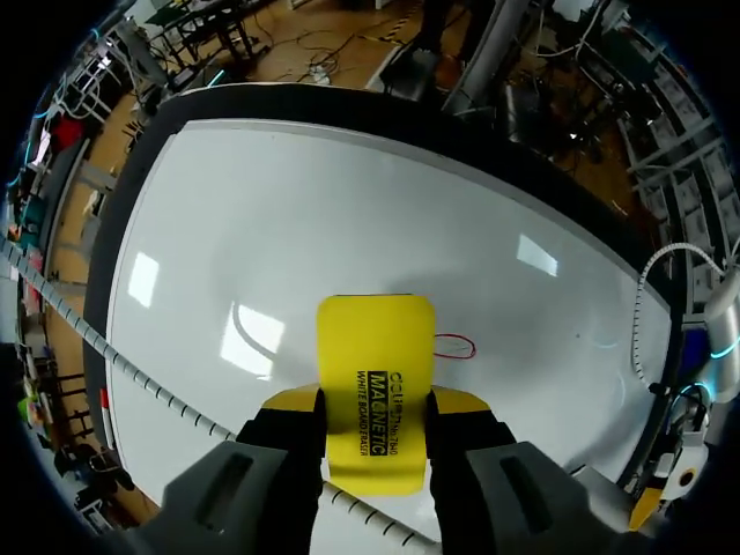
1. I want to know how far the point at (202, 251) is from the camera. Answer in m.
0.179 m
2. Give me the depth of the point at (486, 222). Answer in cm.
18.7 cm
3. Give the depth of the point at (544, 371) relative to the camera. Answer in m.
0.175 m
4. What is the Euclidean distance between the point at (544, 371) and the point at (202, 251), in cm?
33.1 cm
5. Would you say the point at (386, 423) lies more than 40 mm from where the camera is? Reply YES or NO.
YES
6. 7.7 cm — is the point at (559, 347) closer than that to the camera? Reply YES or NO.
NO
